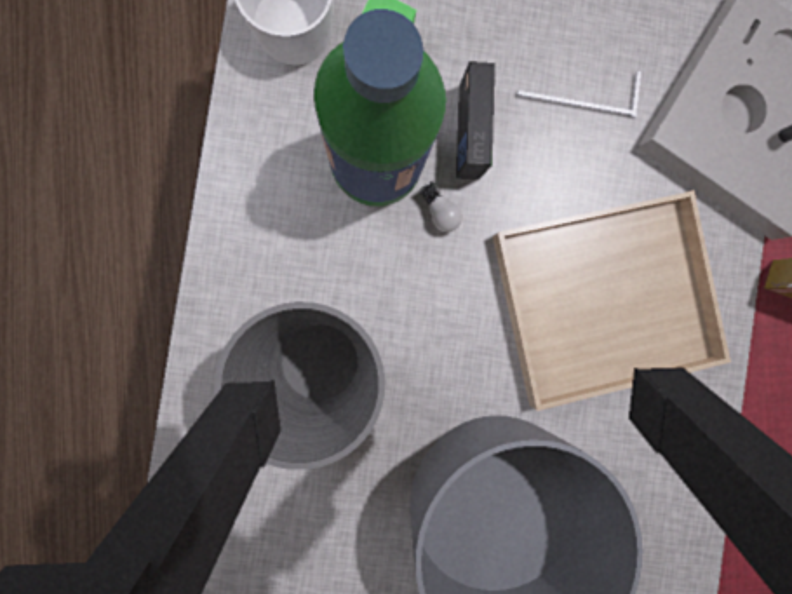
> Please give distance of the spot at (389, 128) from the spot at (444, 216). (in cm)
11
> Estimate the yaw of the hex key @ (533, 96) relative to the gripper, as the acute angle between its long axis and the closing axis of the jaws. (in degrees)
9
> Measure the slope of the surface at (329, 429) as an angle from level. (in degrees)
83
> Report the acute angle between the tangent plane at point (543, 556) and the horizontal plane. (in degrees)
1
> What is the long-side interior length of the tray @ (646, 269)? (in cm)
13
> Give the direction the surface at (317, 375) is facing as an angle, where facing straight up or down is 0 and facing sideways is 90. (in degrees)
0
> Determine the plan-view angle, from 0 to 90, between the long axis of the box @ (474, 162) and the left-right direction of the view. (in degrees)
88
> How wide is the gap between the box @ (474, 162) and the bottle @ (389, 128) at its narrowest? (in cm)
2
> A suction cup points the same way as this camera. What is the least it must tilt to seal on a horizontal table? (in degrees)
3
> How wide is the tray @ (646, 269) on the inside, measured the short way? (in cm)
11
